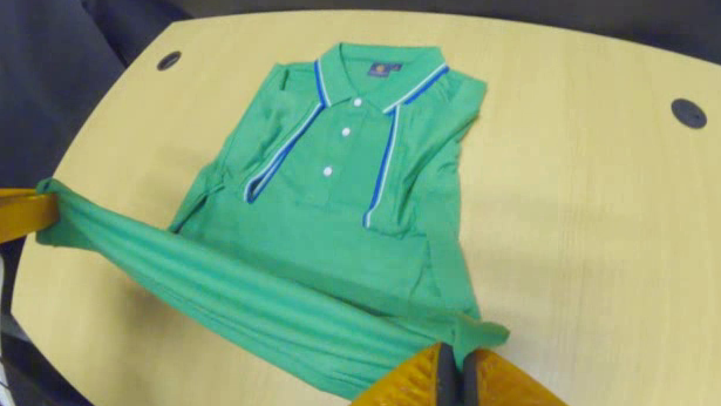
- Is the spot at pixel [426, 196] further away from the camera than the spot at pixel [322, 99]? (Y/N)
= N
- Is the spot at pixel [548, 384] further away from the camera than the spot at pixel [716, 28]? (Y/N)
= N
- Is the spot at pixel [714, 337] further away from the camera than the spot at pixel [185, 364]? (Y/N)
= N
